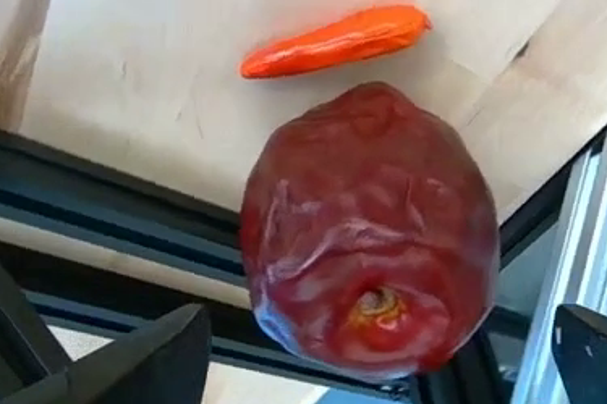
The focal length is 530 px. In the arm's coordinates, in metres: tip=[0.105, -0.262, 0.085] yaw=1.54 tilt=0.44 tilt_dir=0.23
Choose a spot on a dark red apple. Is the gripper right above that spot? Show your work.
Dark red apple: pixel (369, 228)
Where the gripper would land: (373, 263)
Offset right in the picture ~ 0.000 m
Offset up in the picture ~ 0.007 m
Picture right, in the arm's axes = (cos(yaw), sin(yaw)) = (cos(1.54), sin(1.54)) = (0.031, 1.000)
Picture up, in the arm's axes = (-sin(yaw), cos(yaw)) = (-1.000, 0.031)
Move = offset right * picture right + offset up * picture up = 0.000 * (0.031, 1.000) + 0.007 * (-1.000, 0.031) = (-0.007, 0.000) m
Goal = tip + move = (0.105, -0.262) + (-0.007, 0.000) = (0.098, -0.262) m
Length of the move = sqrt((-0.007)**2 + 0.000**2) = 0.007 m
Lined up (within 0.02 m)? 0.007 < 0.02, so yes
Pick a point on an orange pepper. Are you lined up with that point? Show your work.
Orange pepper: pixel (337, 39)
Where the gripper would land: (373, 263)
Offset right in the picture ~ 0.000 m
Offset up in the picture ~ 0.024 m
Picture right, in the arm's axes = (cos(yaw), sin(yaw)) = (cos(1.54), sin(1.54)) = (0.031, 1.000)
Picture up, in the arm's axes = (-sin(yaw), cos(yaw)) = (-1.000, 0.031)
Move = offset right * picture right + offset up * picture up = 0.000 * (0.031, 1.000) + 0.024 * (-1.000, 0.031) = (-0.024, 0.001) m
Goal = tip + move = (0.105, -0.262) + (-0.024, 0.001) = (0.081, -0.261) m
Length of the move = sqrt((-0.024)**2 + 0.001**2) = 0.024 m
Lined up (within 0.02 m)? 0.024 >= 0.02, so no
